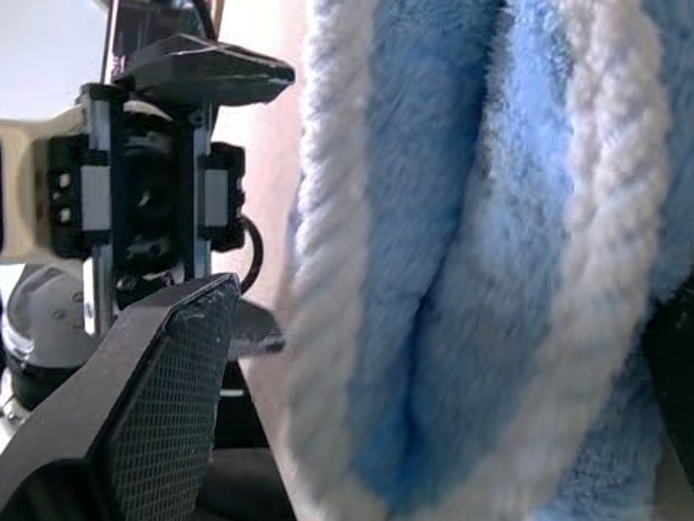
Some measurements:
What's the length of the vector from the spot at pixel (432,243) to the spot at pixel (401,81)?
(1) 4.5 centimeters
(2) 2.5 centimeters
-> (2) 2.5 centimeters
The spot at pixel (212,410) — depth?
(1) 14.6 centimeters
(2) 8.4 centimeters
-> (2) 8.4 centimeters
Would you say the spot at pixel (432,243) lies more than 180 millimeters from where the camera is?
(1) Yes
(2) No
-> (2) No
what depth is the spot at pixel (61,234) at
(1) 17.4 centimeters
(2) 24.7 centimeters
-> (1) 17.4 centimeters
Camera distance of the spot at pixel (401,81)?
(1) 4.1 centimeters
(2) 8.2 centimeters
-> (2) 8.2 centimeters
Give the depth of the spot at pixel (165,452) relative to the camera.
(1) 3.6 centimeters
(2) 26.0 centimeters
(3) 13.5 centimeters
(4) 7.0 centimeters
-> (4) 7.0 centimeters
